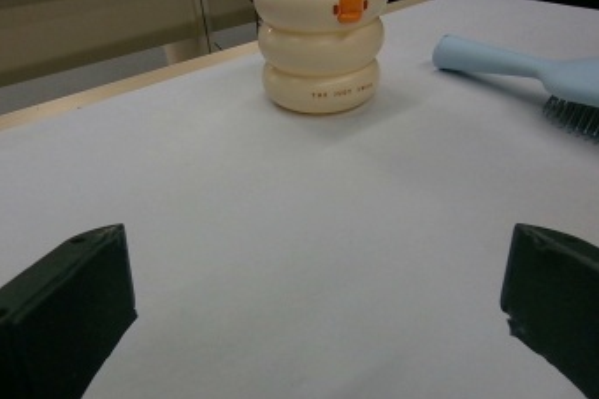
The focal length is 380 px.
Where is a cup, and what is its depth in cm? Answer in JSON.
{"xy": [320, 55], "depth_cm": 28.8}
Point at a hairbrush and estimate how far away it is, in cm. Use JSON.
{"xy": [562, 85], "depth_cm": 28.2}
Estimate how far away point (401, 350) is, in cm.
16.6
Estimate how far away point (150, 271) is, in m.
0.207
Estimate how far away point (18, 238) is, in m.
0.234
